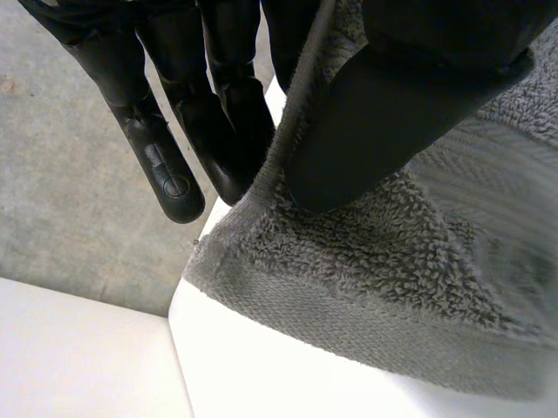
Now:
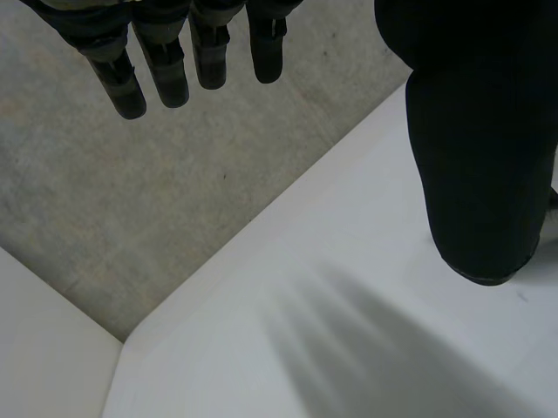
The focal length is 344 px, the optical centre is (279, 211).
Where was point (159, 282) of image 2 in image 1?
[173, 258]
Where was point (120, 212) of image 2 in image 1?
[114, 215]
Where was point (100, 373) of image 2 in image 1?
[162, 343]
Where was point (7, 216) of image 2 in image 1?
[19, 257]
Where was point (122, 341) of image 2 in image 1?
[165, 317]
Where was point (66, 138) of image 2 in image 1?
[35, 170]
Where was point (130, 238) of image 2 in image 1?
[132, 232]
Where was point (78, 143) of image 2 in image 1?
[48, 170]
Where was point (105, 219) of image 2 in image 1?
[104, 225]
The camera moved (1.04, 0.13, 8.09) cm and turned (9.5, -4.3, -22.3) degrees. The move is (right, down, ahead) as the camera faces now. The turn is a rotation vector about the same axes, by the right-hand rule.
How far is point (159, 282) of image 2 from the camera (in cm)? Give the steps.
Same point in image 1: (173, 258)
Lens distortion: small
With the camera's turn undone = (173, 258) rotated by (-9.5, 4.3, 22.3) degrees = (177, 275)
Parallax in x = 177 − 159 = 18 px
Pixels from centre = 177 − 279 = -102 px
Depth = (focal length × move right − pixels from centre × move ahead) / parallax = (344 × 1.04 − (-102) × 8.09) / 18 = (357.76 − (-825.18)) / 18 = 1182.94 / 18 = 65.7 cm
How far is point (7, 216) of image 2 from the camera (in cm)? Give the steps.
Same point in image 1: (19, 257)
Lens distortion: small
With the camera's turn undone = (19, 257) rotated by (-9.5, 4.3, 22.3) degrees = (46, 216)
Parallax in x = 46 − 7 = 39 px
Pixels from centre = 46 − 279 = -233 px
Depth = (focal length × move right − pixels from centre × move ahead) / parallax = (344 × 1.04 − (-233) × 8.09) / 39 = (357.76 − (-1884.97)) / 39 = 2242.73 / 39 = 57.5 cm
